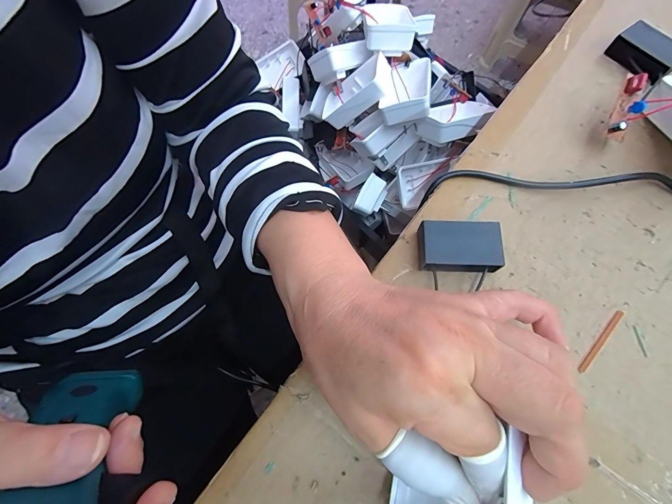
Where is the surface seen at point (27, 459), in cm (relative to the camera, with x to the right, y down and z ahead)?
(-11.2, 7.5, 11.6)

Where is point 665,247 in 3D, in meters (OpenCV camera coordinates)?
(0.217, -0.003, 0.211)

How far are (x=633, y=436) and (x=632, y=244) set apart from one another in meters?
0.118

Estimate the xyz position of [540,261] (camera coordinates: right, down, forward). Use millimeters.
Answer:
(134, 6, 210)

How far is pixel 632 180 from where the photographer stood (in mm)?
222

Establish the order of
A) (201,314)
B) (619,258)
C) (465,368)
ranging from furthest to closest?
(201,314) > (619,258) > (465,368)

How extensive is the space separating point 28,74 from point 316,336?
0.196 meters

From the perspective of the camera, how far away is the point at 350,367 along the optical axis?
0.422 feet

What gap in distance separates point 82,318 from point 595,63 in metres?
0.491

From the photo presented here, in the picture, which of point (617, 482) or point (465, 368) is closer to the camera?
point (465, 368)

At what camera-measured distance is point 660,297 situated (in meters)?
0.199

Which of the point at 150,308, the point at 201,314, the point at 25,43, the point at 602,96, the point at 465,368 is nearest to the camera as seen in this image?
the point at 465,368

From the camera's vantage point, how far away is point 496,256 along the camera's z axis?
19.3cm

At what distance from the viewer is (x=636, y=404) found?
0.177m

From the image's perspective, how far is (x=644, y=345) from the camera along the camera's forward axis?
0.619 feet

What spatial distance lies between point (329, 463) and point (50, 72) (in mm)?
253

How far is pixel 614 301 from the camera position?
0.199 metres

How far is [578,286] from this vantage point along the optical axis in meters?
0.202

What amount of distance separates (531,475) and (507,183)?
0.179m

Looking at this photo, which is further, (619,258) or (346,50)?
(346,50)

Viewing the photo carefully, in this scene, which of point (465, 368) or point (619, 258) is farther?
point (619, 258)

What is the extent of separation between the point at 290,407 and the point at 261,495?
4.3cm

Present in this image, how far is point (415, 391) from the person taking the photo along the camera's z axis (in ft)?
0.366
